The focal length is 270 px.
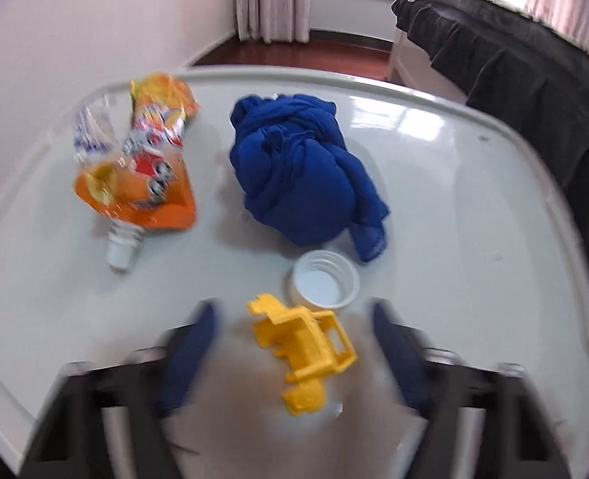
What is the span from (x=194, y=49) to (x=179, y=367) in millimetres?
1385

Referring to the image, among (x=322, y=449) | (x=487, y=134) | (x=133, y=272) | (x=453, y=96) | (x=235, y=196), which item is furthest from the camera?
(x=453, y=96)

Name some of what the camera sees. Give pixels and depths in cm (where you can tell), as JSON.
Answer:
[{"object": "bunched blue cloth", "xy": [302, 166], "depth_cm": 10.6}, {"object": "crumpled clear wrapper", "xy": [88, 136]}, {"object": "orange drink pouch", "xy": [142, 174], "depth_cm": 13.6}, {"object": "grey plastic lid", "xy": [323, 286], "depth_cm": 12.3}]

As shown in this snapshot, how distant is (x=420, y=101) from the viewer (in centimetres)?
25.0

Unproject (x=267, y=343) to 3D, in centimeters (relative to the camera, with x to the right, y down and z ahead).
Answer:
(-1.2, 4.7, 11.3)

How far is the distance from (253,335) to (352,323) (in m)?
0.047

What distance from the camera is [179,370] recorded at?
2.85 inches

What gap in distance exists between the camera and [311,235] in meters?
0.129

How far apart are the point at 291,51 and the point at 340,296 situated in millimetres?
1702

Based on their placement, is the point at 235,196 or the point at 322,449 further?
the point at 235,196

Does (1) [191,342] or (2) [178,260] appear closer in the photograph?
(1) [191,342]

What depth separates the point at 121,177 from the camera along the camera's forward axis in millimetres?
128

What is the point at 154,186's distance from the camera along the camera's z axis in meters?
0.141

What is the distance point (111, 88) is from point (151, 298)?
0.346 m

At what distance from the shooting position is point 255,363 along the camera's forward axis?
0.109 m

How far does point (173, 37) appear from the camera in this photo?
0.775m

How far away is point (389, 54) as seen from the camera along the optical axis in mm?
1455

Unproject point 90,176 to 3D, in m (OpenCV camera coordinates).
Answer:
(-0.119, -0.037, 0.117)
